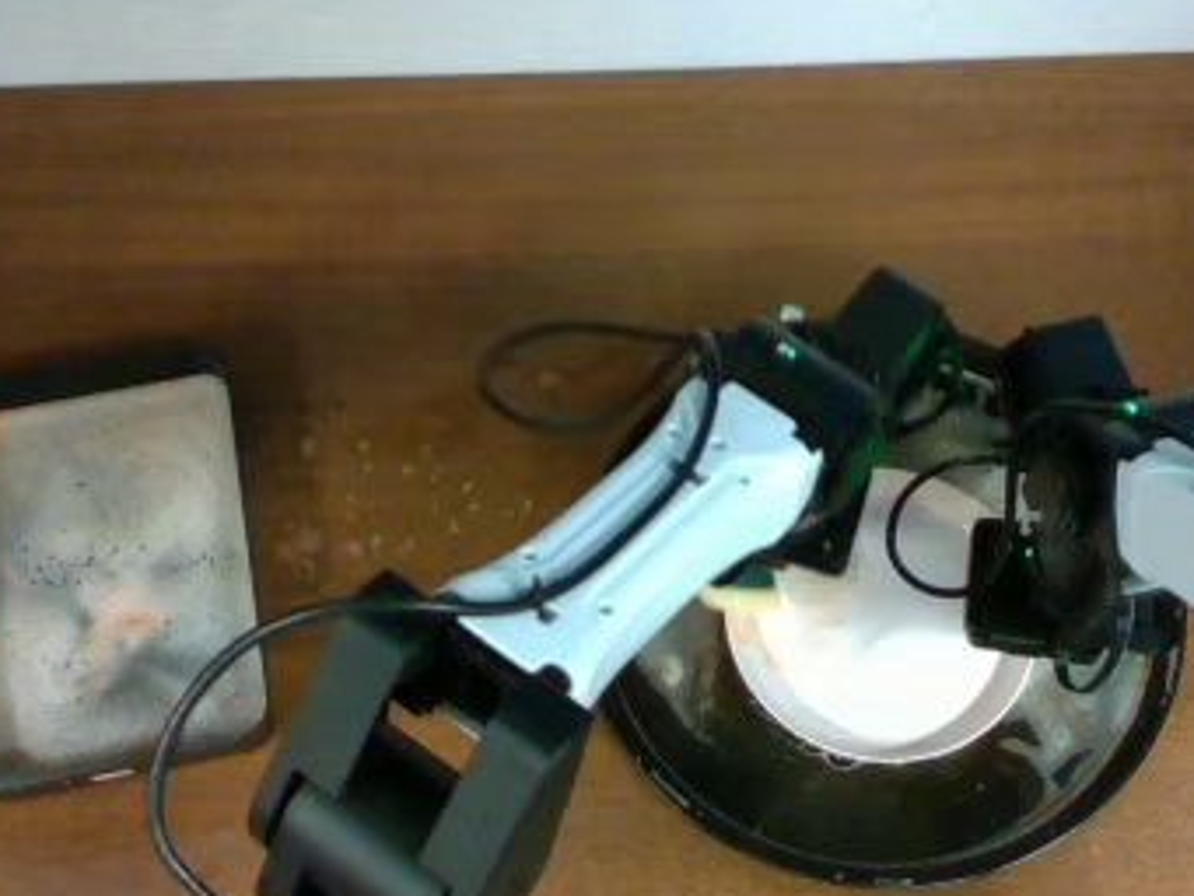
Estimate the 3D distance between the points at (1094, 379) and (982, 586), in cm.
14.1
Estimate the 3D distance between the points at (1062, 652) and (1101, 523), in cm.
17.2
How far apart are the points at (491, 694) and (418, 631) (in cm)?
3.8
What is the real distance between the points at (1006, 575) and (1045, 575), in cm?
4.9
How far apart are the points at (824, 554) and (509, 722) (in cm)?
35.7
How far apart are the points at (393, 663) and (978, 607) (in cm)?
40.6
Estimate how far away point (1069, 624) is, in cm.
82.5
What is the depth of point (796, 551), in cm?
84.0
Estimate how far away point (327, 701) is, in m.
0.537
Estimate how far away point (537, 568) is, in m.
0.562
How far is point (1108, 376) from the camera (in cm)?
75.5
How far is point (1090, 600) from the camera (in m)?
0.797
